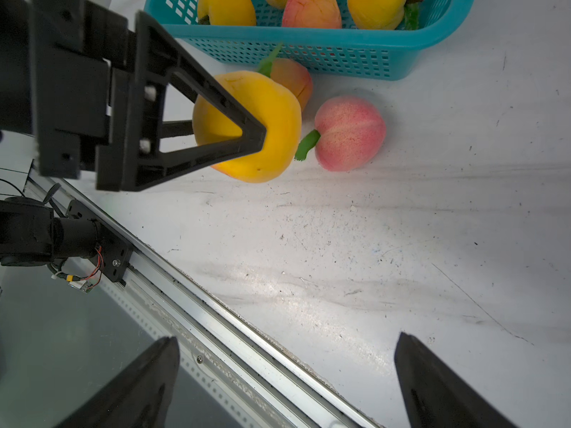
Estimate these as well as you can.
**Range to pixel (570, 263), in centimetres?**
20.8 cm

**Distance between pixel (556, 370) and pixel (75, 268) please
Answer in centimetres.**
68.0 cm

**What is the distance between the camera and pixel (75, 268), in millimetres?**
456 mm

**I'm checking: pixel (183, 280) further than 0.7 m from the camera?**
No

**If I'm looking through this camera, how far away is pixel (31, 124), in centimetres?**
11.1 cm

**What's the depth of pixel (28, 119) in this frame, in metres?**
0.109 m

